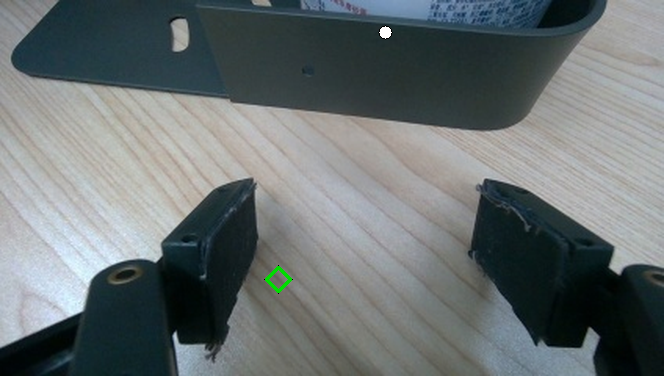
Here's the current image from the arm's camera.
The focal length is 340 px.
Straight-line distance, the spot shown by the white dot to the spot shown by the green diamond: 8.0 cm.
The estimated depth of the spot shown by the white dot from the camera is 9.9 cm.
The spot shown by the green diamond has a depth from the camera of 10.1 cm.
